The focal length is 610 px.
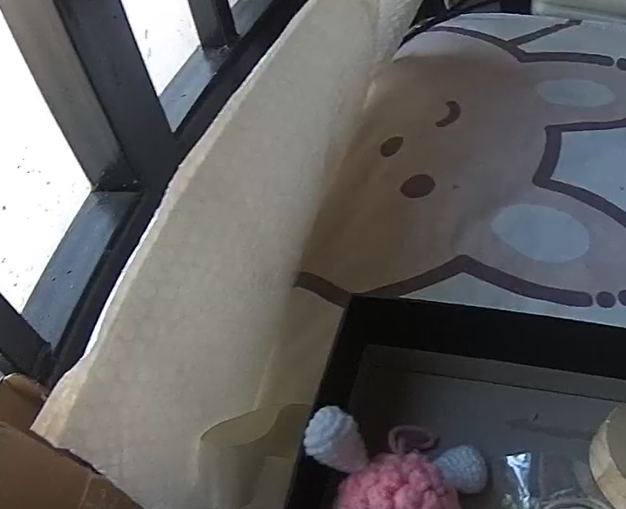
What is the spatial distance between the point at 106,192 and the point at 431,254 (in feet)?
0.696

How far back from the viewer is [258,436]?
10.11 inches

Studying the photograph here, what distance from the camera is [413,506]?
22.2 cm

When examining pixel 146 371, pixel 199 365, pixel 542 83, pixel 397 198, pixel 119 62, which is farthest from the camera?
pixel 542 83

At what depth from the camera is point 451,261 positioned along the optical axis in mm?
367

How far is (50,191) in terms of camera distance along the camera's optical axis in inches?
15.39

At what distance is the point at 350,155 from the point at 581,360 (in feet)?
0.812

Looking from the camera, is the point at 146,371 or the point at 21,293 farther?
the point at 21,293

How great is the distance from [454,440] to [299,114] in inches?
7.18

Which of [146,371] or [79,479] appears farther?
[79,479]

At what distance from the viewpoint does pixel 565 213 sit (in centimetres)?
37.2

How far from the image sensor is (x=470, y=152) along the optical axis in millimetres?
425

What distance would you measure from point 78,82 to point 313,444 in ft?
0.765

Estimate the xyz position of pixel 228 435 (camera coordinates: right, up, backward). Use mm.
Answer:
(-38, -77, -257)

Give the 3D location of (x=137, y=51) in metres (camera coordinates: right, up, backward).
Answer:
(-0.106, 0.123, -0.341)

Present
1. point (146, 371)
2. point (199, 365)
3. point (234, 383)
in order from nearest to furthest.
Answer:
point (146, 371) → point (199, 365) → point (234, 383)

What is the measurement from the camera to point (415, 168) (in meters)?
0.427

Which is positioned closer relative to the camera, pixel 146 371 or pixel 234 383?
pixel 146 371

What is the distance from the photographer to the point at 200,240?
0.792ft

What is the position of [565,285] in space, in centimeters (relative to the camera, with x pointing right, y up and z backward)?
(14.7, -1.5, -33.8)

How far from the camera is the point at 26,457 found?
0.250 meters

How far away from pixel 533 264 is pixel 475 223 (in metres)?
0.048

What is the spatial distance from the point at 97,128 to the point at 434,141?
0.773ft
